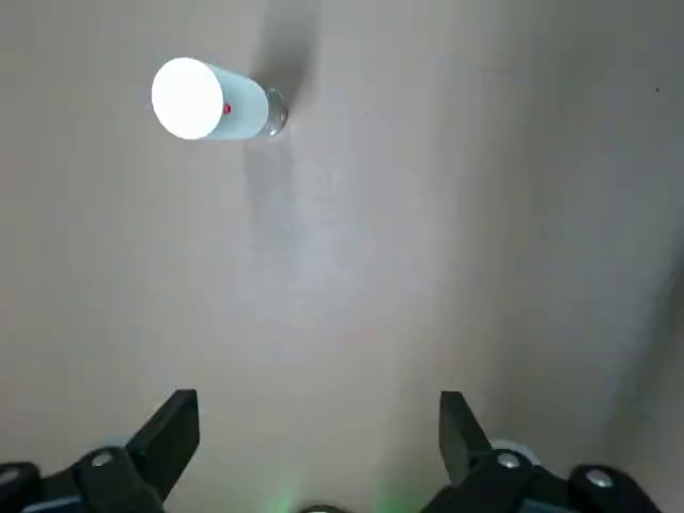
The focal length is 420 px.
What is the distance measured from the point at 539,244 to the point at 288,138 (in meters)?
0.32

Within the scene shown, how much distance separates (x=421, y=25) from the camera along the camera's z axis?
0.44 m

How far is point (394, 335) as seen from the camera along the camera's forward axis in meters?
0.54

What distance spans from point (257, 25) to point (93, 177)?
0.29m

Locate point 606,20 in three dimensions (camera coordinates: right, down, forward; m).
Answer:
(0.264, -0.243, 0.414)

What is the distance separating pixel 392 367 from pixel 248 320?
0.675ft

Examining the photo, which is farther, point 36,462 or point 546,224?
point 36,462

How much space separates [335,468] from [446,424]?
554mm

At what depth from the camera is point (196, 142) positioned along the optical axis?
1.664ft

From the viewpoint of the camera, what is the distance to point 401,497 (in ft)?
2.02

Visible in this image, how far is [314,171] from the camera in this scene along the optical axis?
19.59 inches

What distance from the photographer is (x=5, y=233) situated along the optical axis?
582 mm

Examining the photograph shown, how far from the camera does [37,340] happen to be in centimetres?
62.8

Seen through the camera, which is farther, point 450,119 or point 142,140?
point 142,140

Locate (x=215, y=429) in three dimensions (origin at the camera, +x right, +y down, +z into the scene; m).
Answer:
(-0.196, 0.254, 0.629)

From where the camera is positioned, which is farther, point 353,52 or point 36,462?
point 36,462

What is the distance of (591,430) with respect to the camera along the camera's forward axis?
54.2 cm
